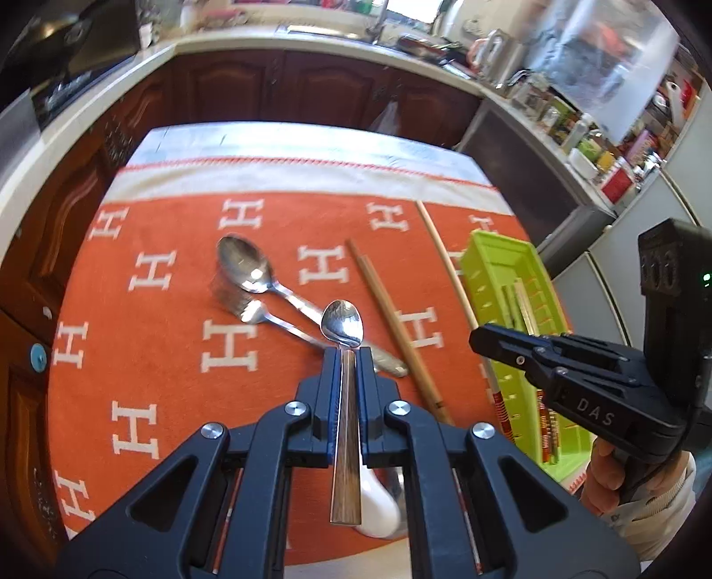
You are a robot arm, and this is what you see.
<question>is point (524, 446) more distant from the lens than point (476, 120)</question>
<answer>no</answer>
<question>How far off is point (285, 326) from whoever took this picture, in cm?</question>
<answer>25.9 centimeters</answer>
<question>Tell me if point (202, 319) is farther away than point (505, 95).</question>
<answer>no</answer>
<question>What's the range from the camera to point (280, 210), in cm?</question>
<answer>34.5 centimeters</answer>
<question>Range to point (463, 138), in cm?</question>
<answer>113.4 centimeters</answer>
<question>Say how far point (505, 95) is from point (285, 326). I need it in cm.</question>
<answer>148.1 centimeters</answer>
